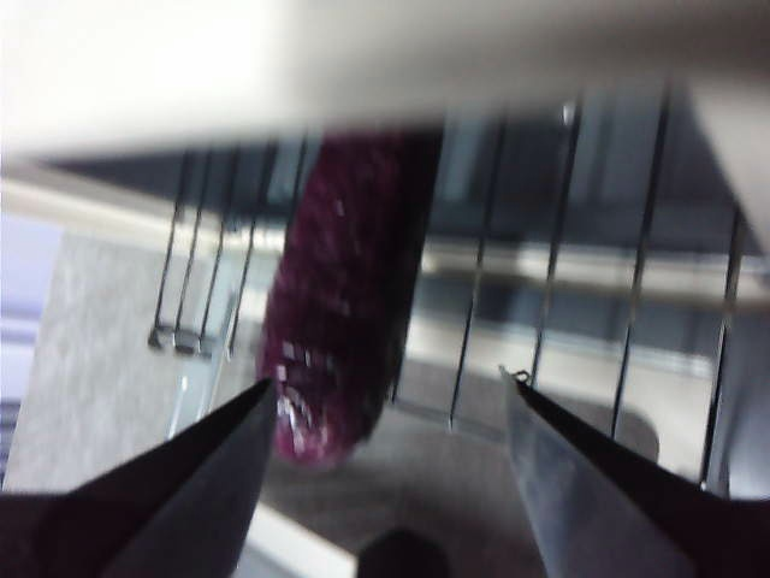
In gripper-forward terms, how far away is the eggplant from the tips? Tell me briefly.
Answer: 27mm or so.
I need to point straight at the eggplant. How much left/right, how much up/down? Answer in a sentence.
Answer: Jog 15mm to the left and 9mm up.
